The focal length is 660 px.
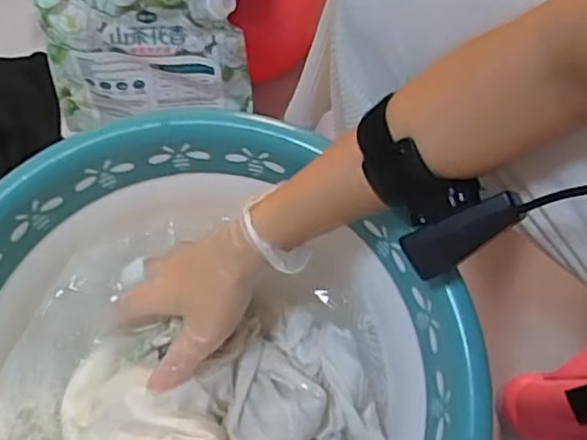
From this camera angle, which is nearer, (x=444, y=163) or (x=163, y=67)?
(x=444, y=163)

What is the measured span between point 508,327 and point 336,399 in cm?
37.0

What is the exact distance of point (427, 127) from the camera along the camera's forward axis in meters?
0.351

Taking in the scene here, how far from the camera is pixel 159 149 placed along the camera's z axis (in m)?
0.477

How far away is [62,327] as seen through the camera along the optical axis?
509mm

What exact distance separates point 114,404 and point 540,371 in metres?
0.516

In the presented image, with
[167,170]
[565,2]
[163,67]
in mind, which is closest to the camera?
[565,2]

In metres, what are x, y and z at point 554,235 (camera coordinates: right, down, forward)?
(0.173, 0.009, 0.441)

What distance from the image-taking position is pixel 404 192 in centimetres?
37.3

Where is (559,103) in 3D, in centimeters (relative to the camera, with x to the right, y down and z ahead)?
(13.2, -5.8, 32.8)

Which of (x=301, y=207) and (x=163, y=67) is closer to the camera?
(x=301, y=207)

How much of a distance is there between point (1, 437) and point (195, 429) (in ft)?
0.481

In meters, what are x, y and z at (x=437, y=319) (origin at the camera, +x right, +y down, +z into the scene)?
(0.094, 0.064, 0.436)

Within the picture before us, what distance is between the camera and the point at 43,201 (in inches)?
18.44

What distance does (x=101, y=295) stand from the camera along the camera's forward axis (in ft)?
1.705

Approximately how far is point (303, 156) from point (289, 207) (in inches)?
3.32

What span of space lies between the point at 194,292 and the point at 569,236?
0.816ft

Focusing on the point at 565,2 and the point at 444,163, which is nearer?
the point at 565,2

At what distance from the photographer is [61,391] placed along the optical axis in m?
0.485

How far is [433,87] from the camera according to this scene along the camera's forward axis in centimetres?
36.1

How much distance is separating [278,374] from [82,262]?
0.185 m

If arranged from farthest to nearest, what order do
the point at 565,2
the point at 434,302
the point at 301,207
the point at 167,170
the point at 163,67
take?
the point at 163,67 → the point at 167,170 → the point at 434,302 → the point at 301,207 → the point at 565,2

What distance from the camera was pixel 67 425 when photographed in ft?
1.543
